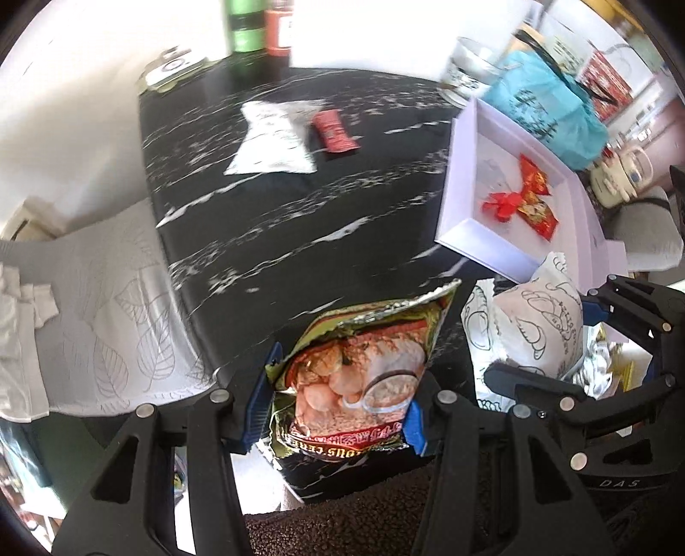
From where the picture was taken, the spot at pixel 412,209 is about 0.262 metres away.
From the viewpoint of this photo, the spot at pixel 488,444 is 0.059 metres away.
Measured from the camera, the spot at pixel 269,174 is 0.249 metres away.
